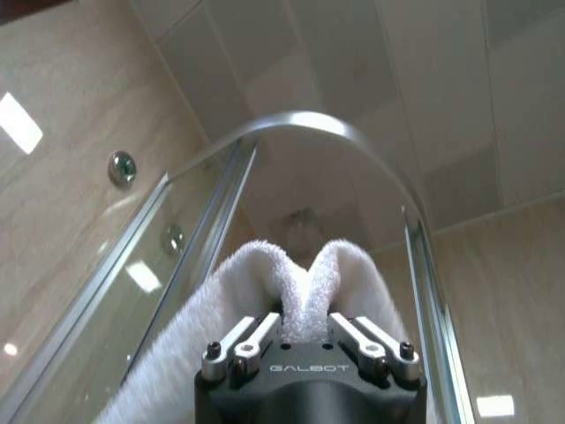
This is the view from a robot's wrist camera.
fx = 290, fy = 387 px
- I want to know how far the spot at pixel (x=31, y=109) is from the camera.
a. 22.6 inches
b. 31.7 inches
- b. 31.7 inches
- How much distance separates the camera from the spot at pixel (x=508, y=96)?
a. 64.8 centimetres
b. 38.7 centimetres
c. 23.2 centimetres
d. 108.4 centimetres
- d. 108.4 centimetres
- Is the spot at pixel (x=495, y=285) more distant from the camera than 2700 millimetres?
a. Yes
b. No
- b. No
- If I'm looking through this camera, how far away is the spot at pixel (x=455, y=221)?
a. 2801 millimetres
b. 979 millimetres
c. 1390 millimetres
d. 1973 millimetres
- c. 1390 millimetres
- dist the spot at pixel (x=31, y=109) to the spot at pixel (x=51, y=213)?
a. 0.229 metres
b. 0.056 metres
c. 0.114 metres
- a. 0.229 metres
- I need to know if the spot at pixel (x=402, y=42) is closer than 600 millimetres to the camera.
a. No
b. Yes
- a. No
